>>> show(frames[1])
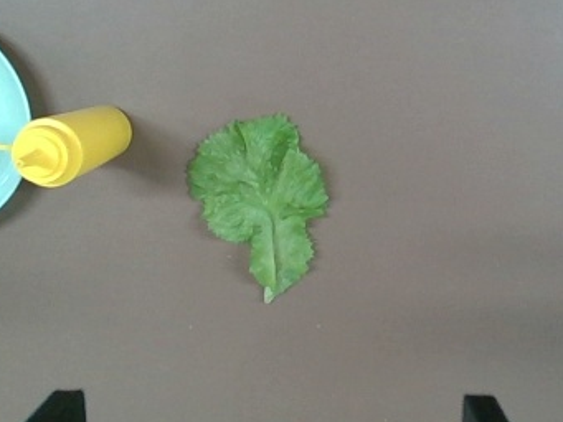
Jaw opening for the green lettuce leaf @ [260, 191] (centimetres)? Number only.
11.3
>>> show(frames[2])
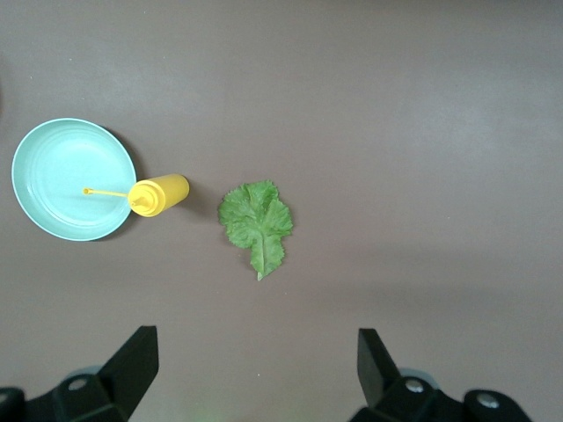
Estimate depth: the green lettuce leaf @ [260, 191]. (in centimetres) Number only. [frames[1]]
57.2
